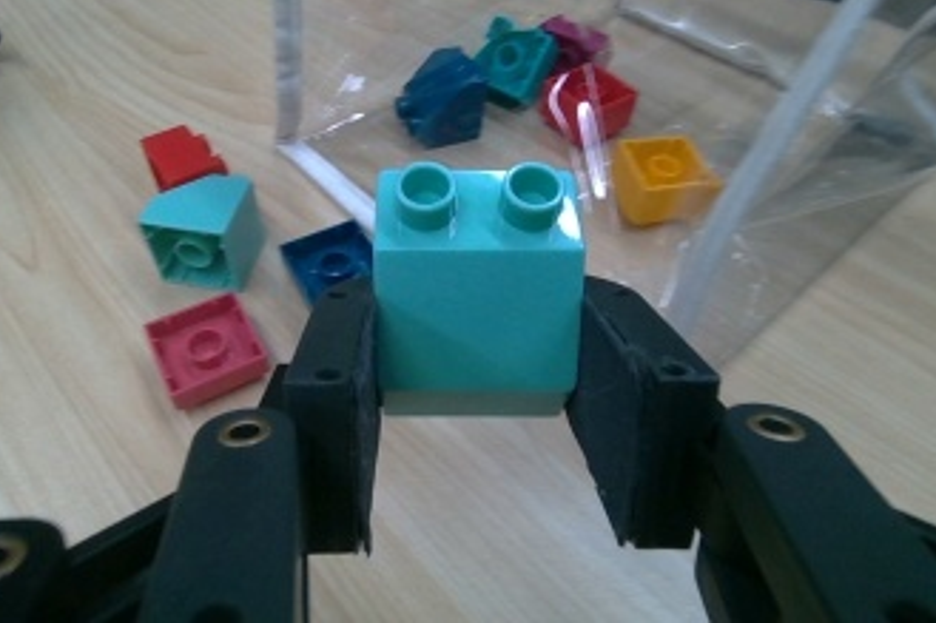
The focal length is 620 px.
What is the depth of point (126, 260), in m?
0.240
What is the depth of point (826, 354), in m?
0.221
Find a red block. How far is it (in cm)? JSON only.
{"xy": [209, 348], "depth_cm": 20.5}
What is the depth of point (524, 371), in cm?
9.7
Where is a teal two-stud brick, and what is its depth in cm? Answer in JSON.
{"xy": [479, 254], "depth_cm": 9.3}
